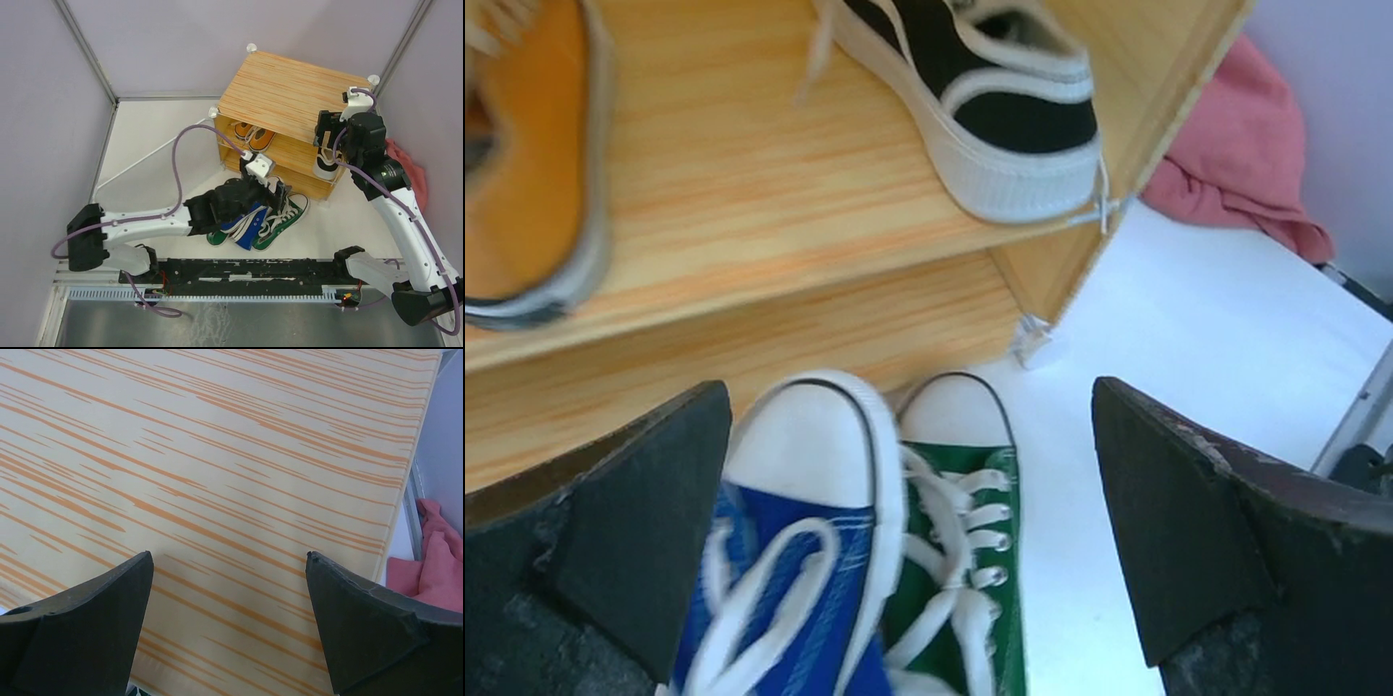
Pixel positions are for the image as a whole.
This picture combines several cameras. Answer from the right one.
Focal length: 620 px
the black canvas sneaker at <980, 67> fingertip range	17.1 centimeters
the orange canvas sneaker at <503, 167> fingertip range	19.0 centimeters
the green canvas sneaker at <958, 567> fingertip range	19.3 centimeters
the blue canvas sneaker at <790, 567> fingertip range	10.8 centimeters
